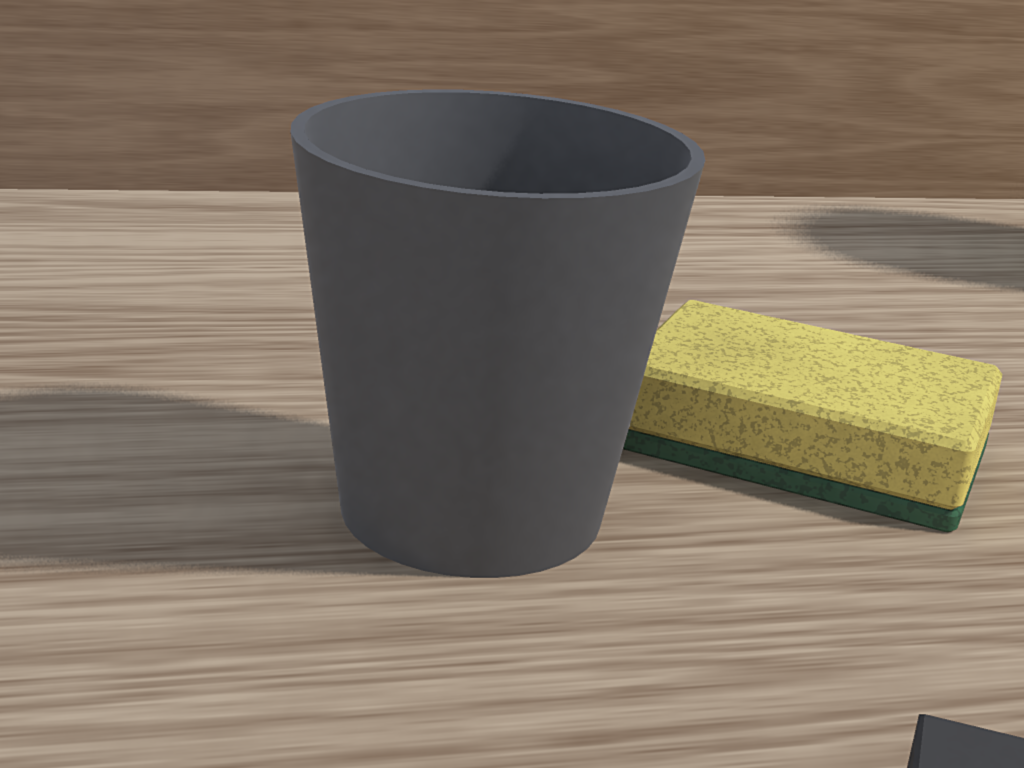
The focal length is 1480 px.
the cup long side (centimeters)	12.0
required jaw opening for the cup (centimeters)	7.5
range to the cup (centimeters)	30.0
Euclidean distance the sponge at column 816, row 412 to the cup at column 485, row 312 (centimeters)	11.5
